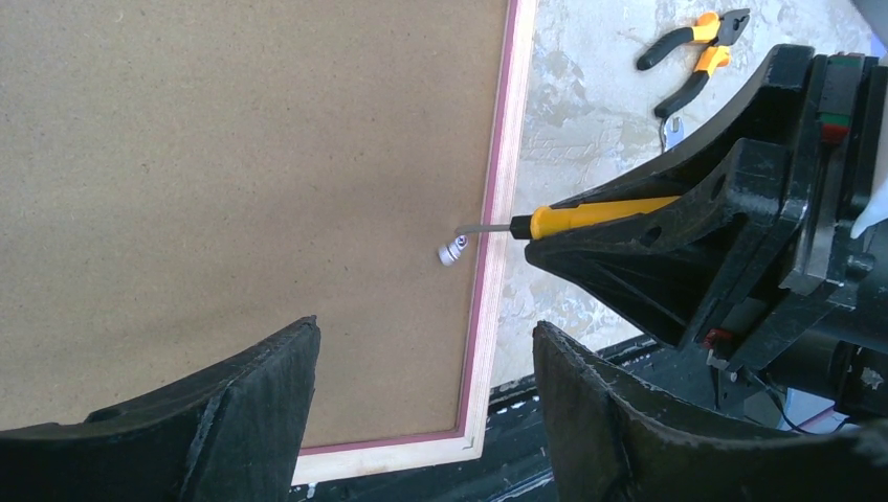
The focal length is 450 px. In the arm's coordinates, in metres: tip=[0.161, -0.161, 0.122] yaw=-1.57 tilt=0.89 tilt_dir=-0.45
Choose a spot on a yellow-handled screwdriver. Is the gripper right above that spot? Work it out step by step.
Yellow-handled screwdriver: at (550, 222)
Going straight down, the gripper lands at: (344, 291)
Gap right in the image ≈ 0.076 m
Gap up in the image ≈ 0.036 m
Image right, in the arm's axes = (cos(yaw), sin(yaw)) = (cos(-1.57), sin(-1.57)) = (0.001, -1.000)
Image up, in the arm's axes = (-sin(yaw), cos(yaw)) = (1.000, 0.001)
Move = gap right × image right + gap up × image up = 0.076 × (0.001, -1.000) + 0.036 × (1.000, 0.001) = (0.036, -0.076) m
Goal = tip + move = (0.161, -0.161) + (0.036, -0.076) = (0.197, -0.237) m
Distance to move = √(0.036² + (-0.076)²) = 0.084 m
Lined up (within 0.02 m)? 0.084 ≥ 0.02, so no
